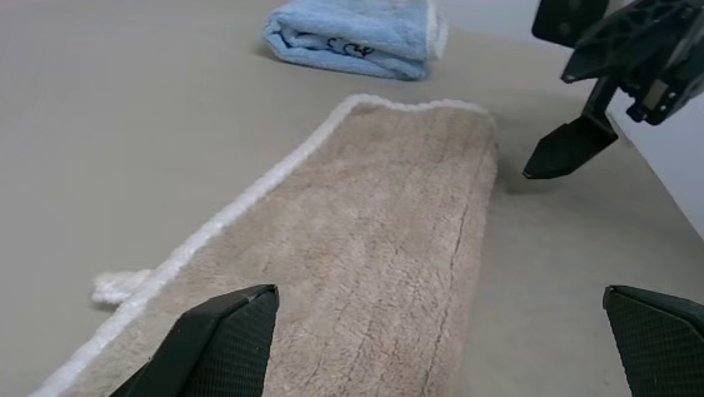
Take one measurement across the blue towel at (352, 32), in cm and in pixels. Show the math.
True size ≈ 16.0 cm
Endpoints: (265, 25), (445, 40)
Size in the image = √((445 - 265)² + (40 - 25)²) = 181 px
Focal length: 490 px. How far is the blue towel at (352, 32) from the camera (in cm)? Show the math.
Distance = focal length × true size / size in the image = 490 × 16.0 / 181 = 43.3 cm
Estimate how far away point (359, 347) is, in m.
0.175
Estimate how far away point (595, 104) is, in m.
0.296
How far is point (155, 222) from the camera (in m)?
0.227
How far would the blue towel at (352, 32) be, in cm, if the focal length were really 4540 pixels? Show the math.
Distance = focal length × true size / size in the image = 4540 × 16.0 / 181 = 401.3 cm
